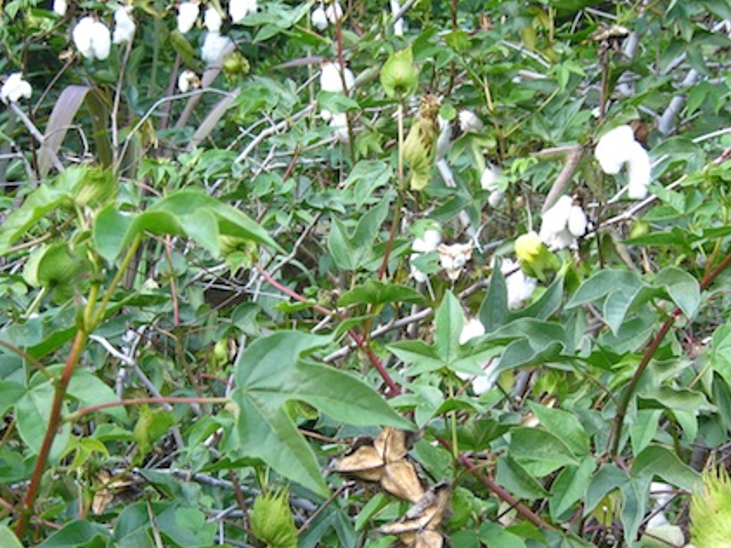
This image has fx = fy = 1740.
If I drew a straight line from point 253,375 to the red stem at 49,432, how long would it be? (in metres) -> 0.115
Camera distance of the red stem at 49,432? (in metres) -> 0.870
In this image, is point 290,363 over 0.4 m away from the camera? Return a boolean. -> true
How long would a straight line from point 290,363 to point 634,394 be? (in metres) -> 0.330
